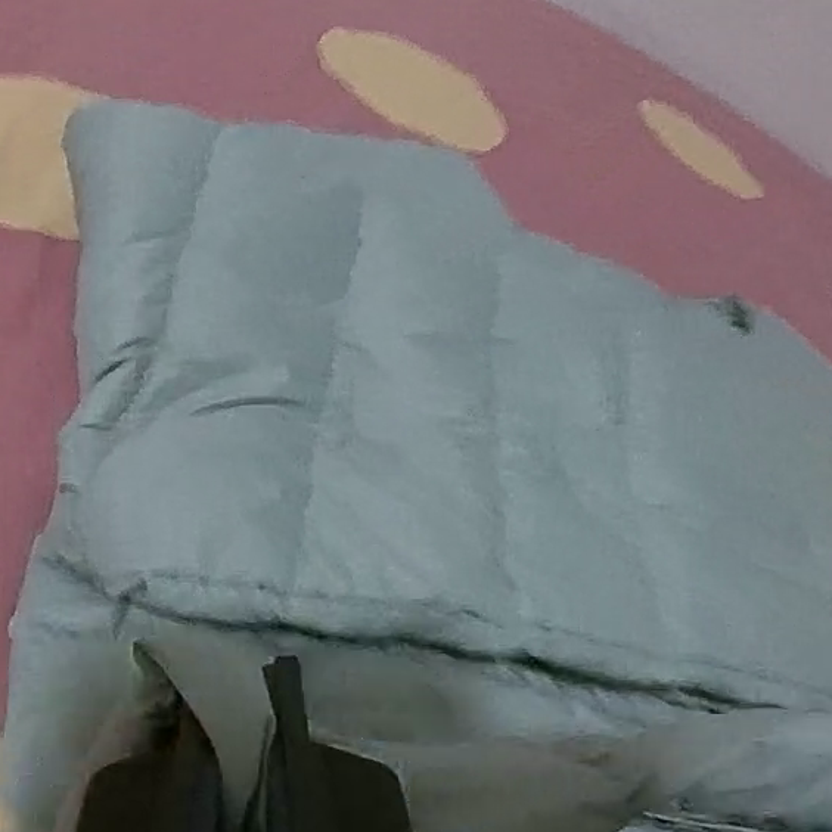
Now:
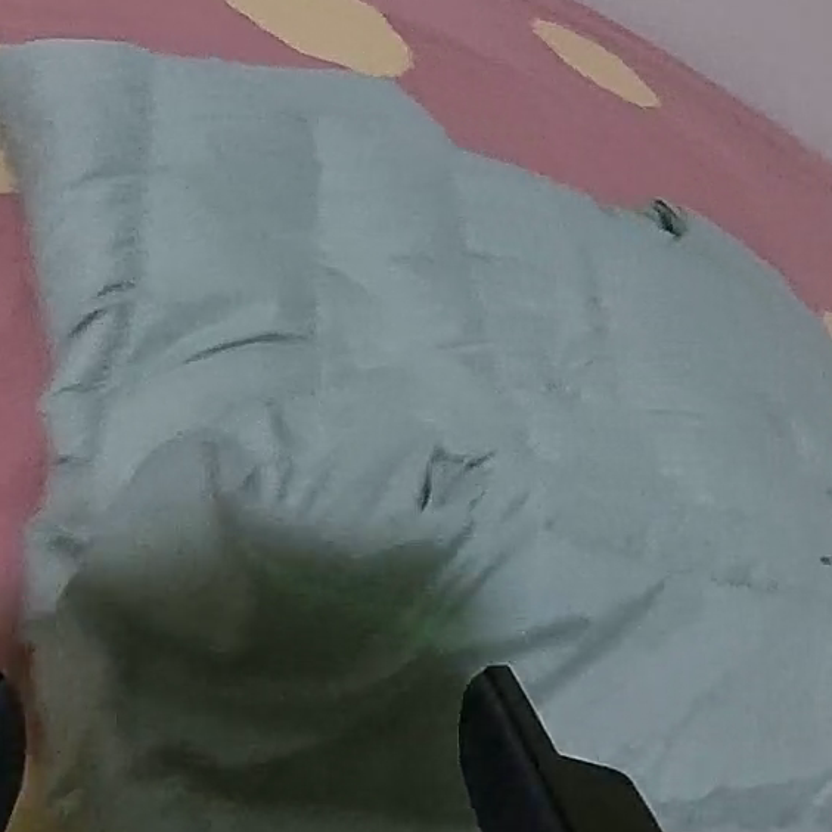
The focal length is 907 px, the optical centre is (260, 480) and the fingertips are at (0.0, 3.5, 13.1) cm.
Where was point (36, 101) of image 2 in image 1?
[103, 160]
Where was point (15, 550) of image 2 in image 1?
[16, 561]
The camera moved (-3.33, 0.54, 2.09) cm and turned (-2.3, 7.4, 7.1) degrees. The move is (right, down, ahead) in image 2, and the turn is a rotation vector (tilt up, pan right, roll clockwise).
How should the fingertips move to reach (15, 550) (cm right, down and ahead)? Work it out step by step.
Same point in image 1: (16, 561)
Lens distortion: small
With the camera's turn undone = (16, 561) rotated by (2.3, -7.4, -7.1) degrees = (-103, 565)
Parallax in x = -103 - 15 = -118 px
Pixels from centre = -103 - 260 = -363 px
Depth = (focal length * move right - pixels from centre * move ahead) / parallax = (907 * (-3.33) - (-363) * 2.09) / (-118) = (-3020.31 - (-758.67)) / (-118) = -2261.64 / (-118) = 19.2 cm
Right of the camera = (x - centre x) * depth / focal length = (15 - 260) * 19.2 / 907 = -5.2 cm
Down from the camera = (y - centre y) * depth / focal length = (550 - 480) * 19.2 / 907 = 1.5 cm
Offset = (right, down, depth) - fingertips = (-5.2, 1.5, 19.2) - (0.0, 3.5, 13.1) = (-5.2, -2.0, 6.1) cm
Between the fingers? no
